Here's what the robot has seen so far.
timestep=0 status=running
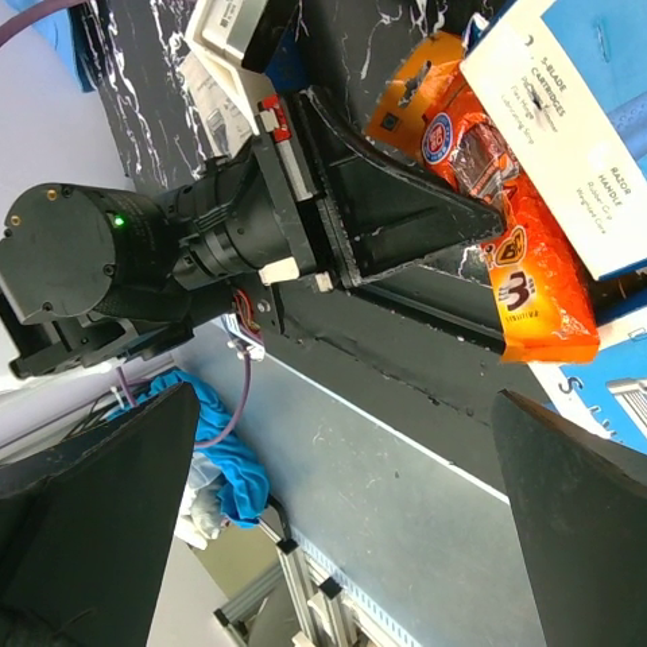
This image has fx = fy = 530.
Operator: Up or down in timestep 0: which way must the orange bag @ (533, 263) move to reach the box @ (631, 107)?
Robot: up
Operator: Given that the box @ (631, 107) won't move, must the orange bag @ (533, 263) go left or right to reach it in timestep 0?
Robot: right
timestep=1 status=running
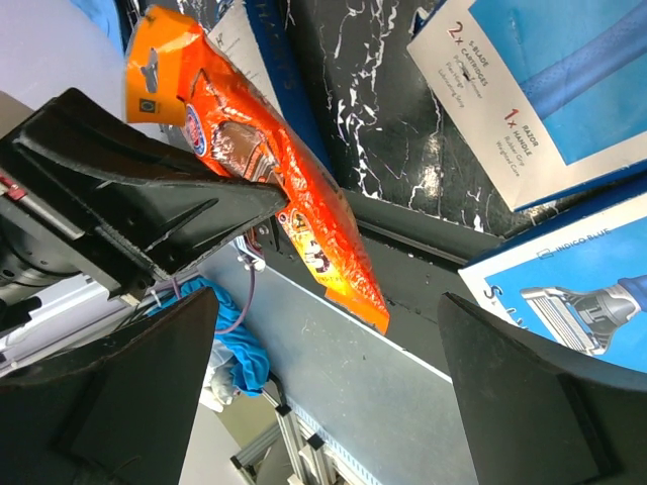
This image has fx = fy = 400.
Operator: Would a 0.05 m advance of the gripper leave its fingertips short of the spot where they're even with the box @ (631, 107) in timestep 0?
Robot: Yes.
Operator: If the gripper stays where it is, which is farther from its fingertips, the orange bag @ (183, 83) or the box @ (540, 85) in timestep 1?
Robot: box
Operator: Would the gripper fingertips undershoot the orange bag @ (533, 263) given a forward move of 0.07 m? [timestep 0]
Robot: Yes.
